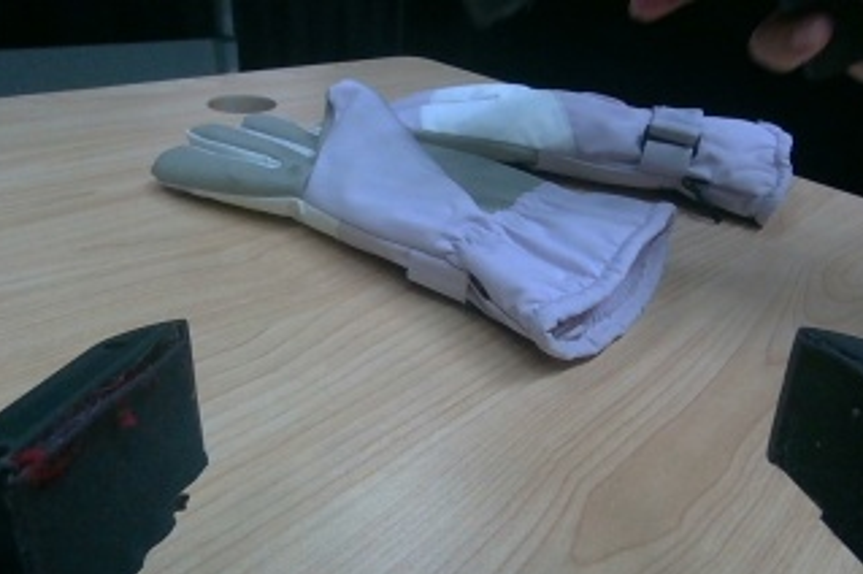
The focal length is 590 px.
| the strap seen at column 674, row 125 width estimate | 0.030 meters |
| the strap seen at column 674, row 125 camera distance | 0.329 meters |
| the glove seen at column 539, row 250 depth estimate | 0.224 meters |
